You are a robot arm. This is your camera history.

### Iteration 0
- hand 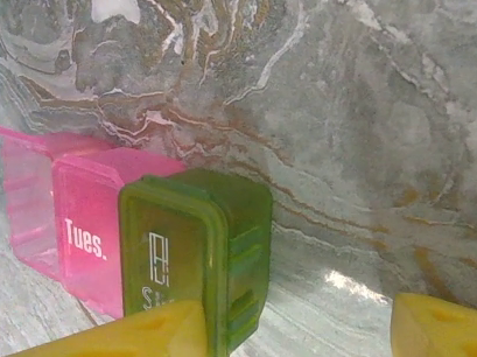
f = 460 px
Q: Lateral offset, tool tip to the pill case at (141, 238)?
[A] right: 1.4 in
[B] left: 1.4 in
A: B
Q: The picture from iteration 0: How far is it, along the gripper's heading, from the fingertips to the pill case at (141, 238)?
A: 0.5 in.

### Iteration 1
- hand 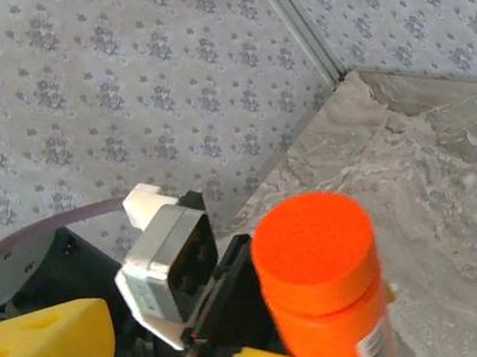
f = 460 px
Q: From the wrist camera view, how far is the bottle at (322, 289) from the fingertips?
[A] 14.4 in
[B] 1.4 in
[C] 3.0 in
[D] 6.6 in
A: C

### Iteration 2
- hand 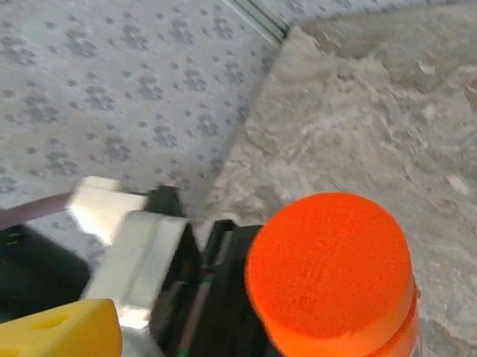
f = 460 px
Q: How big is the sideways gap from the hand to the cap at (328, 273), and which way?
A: Right: 0.4 in.
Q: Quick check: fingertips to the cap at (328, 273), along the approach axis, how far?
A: 1.4 in.

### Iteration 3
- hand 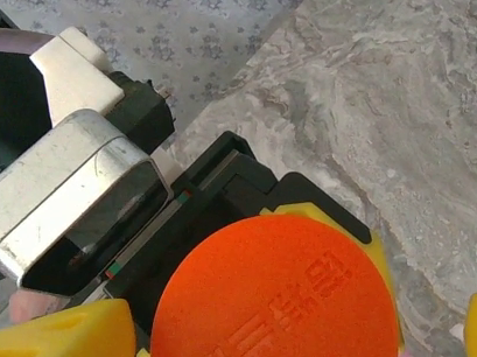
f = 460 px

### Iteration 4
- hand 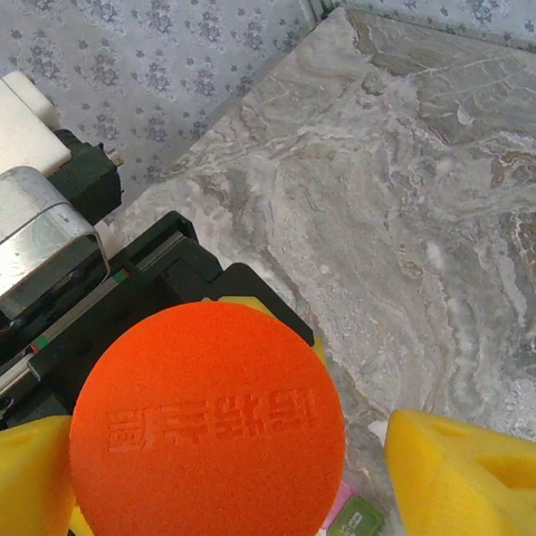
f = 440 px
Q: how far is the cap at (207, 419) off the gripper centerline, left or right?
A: Left: 0.2 in.

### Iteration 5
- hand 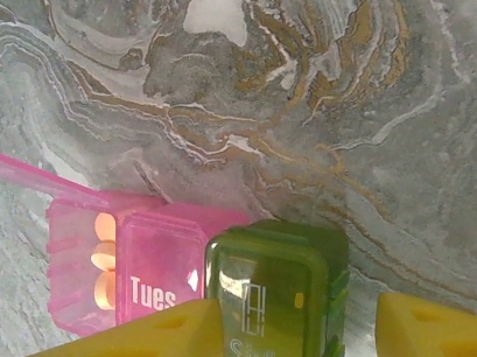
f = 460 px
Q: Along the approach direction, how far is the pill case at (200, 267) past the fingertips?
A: 0.6 in.
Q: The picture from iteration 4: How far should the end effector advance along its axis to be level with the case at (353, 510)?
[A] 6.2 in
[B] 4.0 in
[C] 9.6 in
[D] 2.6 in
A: A
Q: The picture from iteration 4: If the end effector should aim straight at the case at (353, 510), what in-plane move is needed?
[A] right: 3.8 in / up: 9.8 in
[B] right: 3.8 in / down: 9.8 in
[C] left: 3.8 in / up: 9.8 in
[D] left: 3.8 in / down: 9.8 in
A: B
